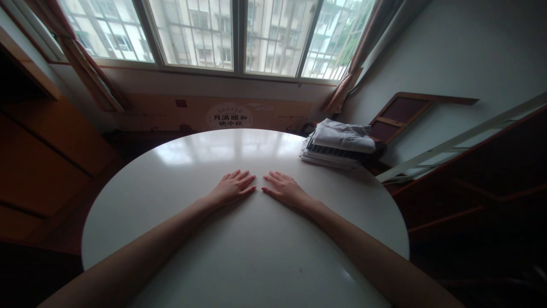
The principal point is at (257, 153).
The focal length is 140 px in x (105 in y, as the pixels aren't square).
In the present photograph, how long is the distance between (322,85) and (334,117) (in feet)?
1.88

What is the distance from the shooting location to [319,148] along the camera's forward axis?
457 millimetres

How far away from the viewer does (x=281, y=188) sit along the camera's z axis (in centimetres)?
33.8

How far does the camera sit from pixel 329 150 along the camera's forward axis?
44.2 centimetres

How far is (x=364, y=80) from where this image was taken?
1.49 metres

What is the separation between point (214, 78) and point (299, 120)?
115.8 cm

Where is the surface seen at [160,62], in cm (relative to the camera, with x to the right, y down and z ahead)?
(-79.8, -98.9, 111.0)

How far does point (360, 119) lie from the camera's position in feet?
4.98

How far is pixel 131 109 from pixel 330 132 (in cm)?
166.2

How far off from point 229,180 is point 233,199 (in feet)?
0.20

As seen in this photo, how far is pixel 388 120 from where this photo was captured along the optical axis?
1.34 metres

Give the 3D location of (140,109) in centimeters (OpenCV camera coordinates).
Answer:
(-109.9, -55.3, 126.5)

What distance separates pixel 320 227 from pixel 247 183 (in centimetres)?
20.3

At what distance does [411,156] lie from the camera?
122.4 cm

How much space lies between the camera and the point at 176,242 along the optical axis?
229 millimetres

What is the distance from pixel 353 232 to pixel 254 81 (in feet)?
5.36

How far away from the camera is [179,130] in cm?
159.8

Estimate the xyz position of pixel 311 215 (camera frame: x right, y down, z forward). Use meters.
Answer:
(0.116, 0.176, 0.293)
